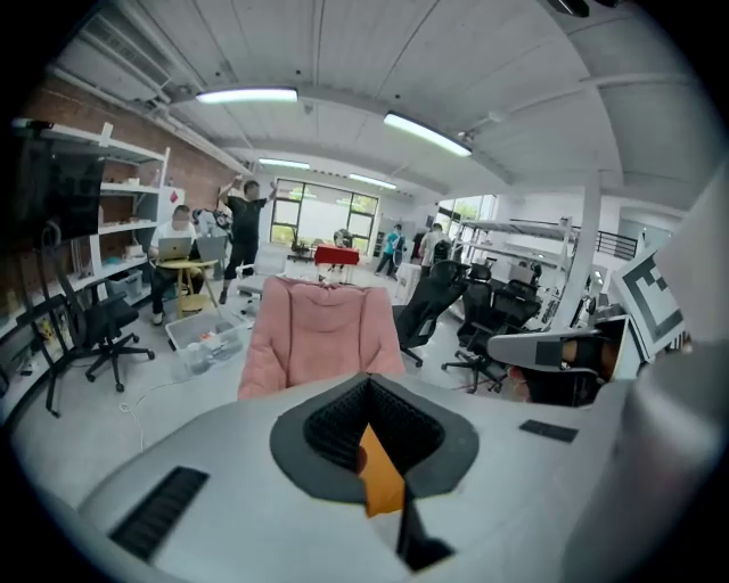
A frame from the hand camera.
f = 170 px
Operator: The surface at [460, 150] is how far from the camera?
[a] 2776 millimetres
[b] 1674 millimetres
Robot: b
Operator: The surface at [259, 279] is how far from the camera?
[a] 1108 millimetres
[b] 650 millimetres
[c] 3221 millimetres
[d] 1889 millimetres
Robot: d
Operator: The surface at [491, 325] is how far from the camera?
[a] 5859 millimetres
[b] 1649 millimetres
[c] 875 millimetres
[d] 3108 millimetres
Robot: b
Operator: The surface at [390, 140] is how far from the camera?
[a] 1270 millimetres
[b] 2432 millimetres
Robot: b
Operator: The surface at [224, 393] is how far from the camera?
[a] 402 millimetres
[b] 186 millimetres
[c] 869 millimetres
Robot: c
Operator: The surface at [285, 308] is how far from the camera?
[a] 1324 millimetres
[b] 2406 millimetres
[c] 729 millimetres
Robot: c
